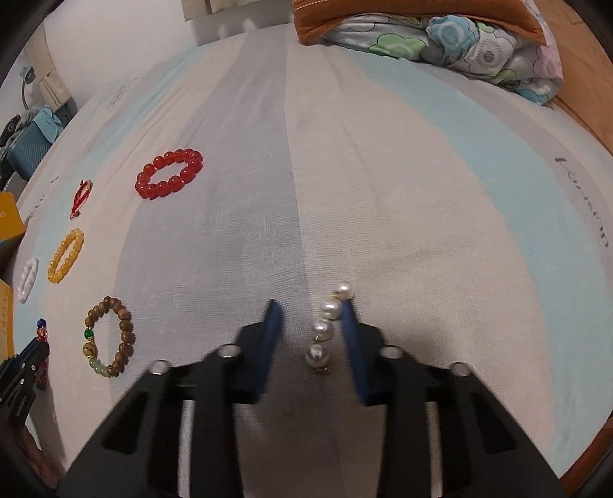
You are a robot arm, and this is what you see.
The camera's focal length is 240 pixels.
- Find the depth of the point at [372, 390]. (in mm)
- Somewhere near 64 millimeters.
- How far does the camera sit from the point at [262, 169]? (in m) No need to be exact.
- 0.18 meters.
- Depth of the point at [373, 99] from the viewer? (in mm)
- The depth is 247 millimeters.
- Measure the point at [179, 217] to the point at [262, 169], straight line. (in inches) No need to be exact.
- Close to 3 inches.
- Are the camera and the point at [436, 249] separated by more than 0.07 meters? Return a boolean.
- true
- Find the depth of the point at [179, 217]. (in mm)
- The point at [179, 217] sits about 161 millimeters away.
